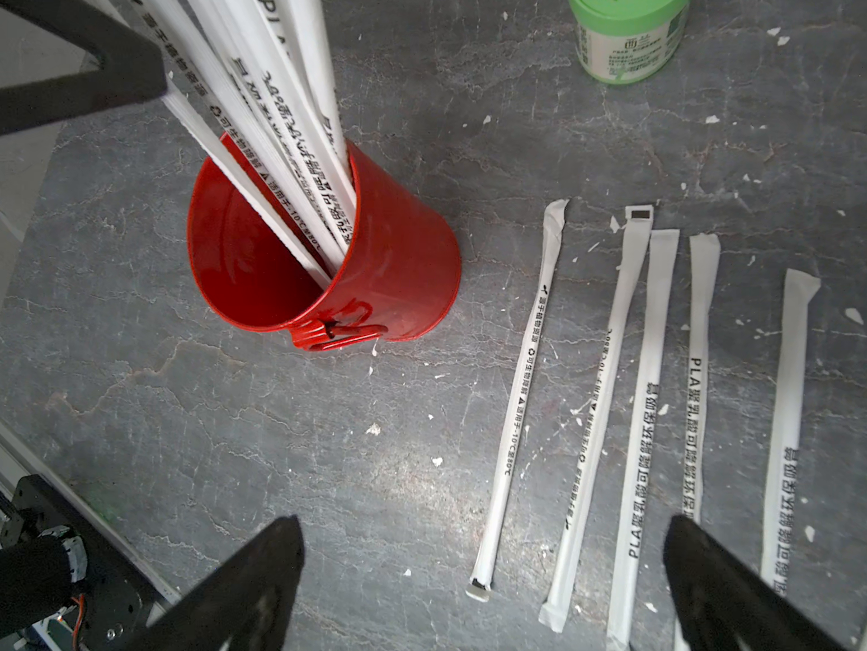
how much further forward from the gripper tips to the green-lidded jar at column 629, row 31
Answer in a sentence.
Ignoring sideways offset, the green-lidded jar at column 629, row 31 is ahead of the fingertips along the approach axis by 6.7 inches.
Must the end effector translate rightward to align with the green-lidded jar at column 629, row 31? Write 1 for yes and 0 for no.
1
